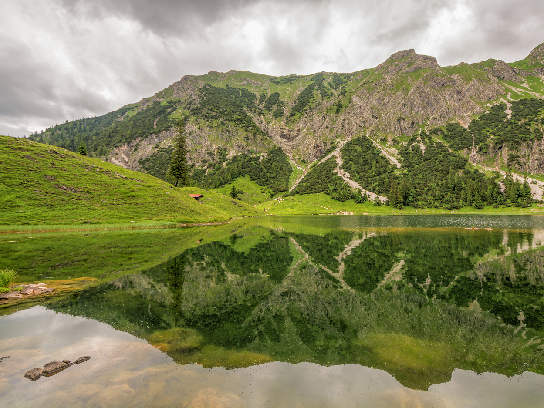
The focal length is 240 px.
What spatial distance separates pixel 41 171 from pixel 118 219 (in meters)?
25.2

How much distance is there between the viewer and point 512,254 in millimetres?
27526

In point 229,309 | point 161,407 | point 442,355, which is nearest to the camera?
point 161,407

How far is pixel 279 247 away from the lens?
37.6 m

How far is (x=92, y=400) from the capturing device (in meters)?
6.95

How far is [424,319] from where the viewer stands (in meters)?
12.3

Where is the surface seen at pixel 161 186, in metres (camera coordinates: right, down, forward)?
(-34.69, -5.34, 80.05)

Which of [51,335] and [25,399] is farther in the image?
[51,335]

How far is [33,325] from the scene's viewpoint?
1210cm

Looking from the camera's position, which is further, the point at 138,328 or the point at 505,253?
the point at 505,253

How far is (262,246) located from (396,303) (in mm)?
24905

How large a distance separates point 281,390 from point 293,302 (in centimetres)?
797

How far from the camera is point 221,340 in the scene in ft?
35.7

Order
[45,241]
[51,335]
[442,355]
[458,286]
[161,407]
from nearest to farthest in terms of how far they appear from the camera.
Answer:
[161,407]
[442,355]
[51,335]
[458,286]
[45,241]

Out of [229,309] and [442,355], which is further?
[229,309]

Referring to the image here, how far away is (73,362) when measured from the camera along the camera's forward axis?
9151 millimetres

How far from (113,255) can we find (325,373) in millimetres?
28877

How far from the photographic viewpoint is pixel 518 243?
114 ft

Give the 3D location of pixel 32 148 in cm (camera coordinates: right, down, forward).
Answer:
(-6554, -1510, 7203)

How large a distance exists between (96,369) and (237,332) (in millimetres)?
5279

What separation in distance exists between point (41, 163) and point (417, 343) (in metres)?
89.0

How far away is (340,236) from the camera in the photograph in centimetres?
4930

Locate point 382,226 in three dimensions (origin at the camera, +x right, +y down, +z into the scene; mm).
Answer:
(33816, 7071, 70058)
